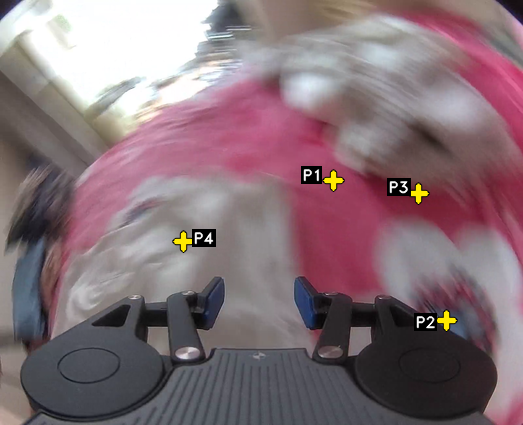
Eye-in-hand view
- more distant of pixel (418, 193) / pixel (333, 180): pixel (333, 180)
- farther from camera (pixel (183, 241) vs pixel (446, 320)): pixel (183, 241)
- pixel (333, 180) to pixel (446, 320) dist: 22.7 cm
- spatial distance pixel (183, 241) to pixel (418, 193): 32.7 cm
